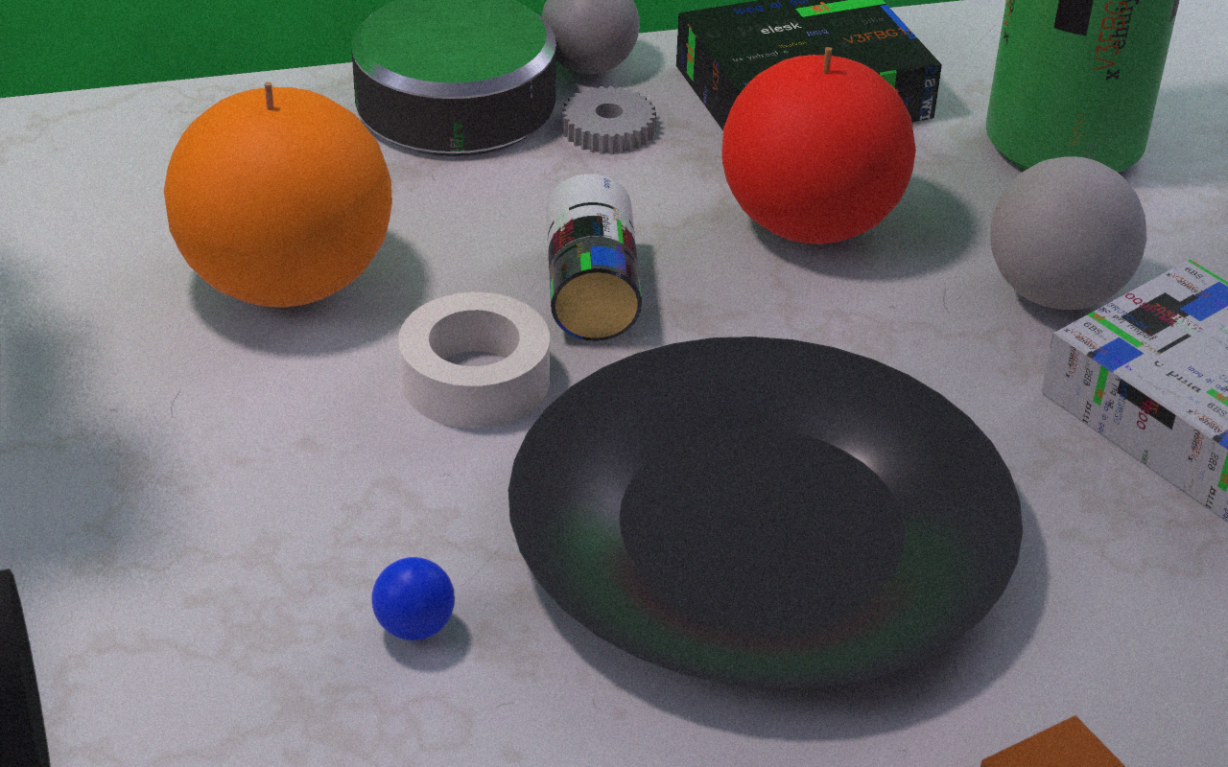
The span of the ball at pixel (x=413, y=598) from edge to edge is 2.5 centimetres.
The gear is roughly 3.9 centimetres across.
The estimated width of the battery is 3.2 centimetres.
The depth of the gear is 83.9 centimetres.
